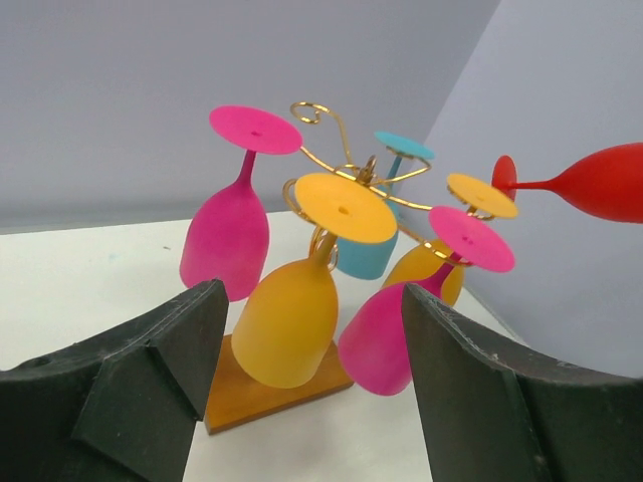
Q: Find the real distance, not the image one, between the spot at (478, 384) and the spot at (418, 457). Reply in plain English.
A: Roughly 52.8 cm.
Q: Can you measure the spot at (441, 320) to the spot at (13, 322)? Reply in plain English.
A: Roughly 56.7 cm.
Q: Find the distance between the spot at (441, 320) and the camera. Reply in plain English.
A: Depth: 10.1 cm.
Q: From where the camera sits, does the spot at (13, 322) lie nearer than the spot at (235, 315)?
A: yes
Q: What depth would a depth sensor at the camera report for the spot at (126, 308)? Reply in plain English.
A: Around 54.9 cm.
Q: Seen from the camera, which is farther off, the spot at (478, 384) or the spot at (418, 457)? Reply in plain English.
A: The spot at (418, 457), by depth.
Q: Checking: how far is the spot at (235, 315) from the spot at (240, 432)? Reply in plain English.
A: Around 17.9 cm.
